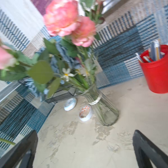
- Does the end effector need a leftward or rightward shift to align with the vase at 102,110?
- right
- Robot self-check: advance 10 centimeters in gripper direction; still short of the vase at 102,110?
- yes
